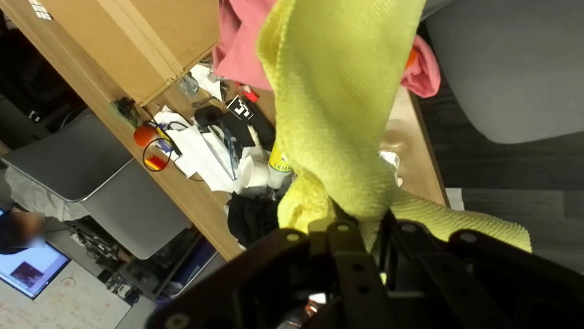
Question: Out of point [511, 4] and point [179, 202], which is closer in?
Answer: point [511, 4]

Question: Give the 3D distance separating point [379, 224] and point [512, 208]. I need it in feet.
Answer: 6 ft

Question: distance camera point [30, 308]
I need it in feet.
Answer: 10 ft

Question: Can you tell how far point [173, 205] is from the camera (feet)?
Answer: 6 ft

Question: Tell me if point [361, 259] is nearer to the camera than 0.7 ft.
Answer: yes

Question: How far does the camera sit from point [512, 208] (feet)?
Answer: 5 ft

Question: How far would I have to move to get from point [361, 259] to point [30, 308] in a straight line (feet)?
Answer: 13 ft

